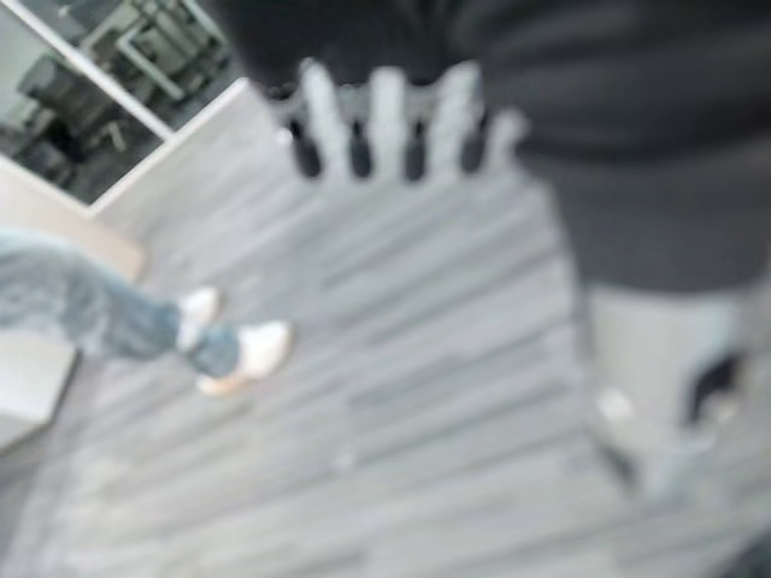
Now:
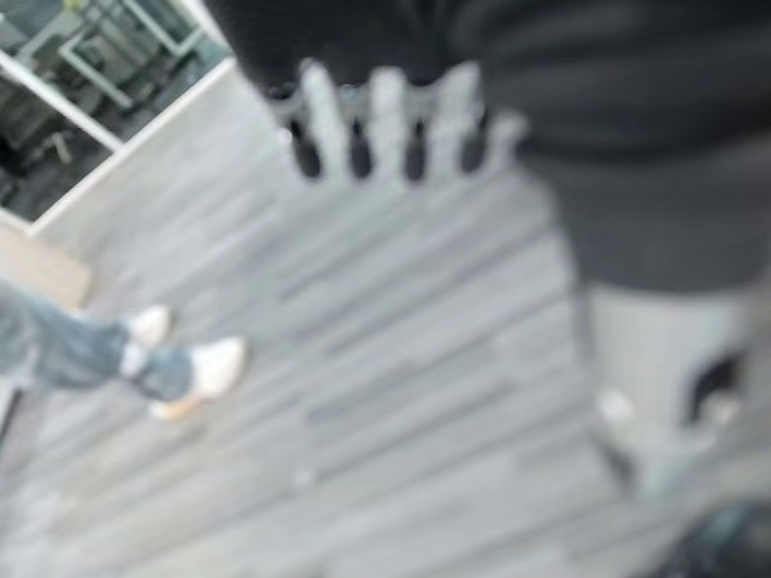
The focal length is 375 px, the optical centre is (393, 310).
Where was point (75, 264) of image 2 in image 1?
[130, 246]
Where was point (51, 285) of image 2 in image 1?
[108, 266]
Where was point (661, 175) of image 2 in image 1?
on the gripper
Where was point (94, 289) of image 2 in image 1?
[147, 271]
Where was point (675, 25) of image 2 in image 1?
on the gripper
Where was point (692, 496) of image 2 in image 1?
[749, 504]
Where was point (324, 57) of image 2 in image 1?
on the gripper
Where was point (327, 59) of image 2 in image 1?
on the gripper
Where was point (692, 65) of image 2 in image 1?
on the gripper
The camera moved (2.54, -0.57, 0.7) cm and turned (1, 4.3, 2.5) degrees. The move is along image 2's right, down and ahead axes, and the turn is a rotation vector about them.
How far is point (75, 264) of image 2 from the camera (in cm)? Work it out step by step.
Same point in image 1: (130, 246)
Lens distortion: small
Without the rotation = (130, 246) rotated by (-1, -4.3, -2.5) degrees = (84, 262)
Shift in x = 84 - 75 = 9 px, too small to triangulate
Depth ≈ 121.4 cm
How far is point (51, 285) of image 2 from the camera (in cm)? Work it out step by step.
Same point in image 1: (108, 266)
Lens distortion: small
Without the rotation = (108, 266) rotated by (-1, -4.3, -2.5) degrees = (60, 284)
Shift in x = 60 - 51 = 9 px, too small to triangulate
Depth ≈ 113.6 cm
